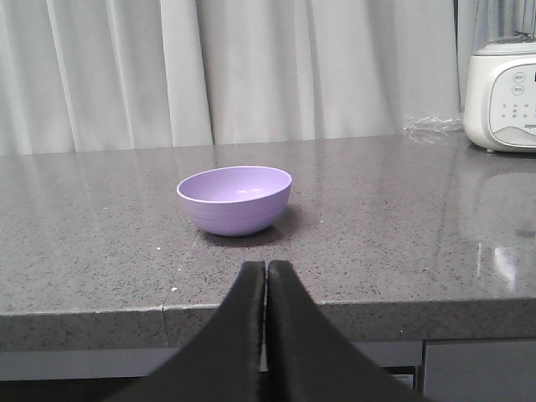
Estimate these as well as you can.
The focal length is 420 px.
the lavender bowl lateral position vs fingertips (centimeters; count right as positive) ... -5.0
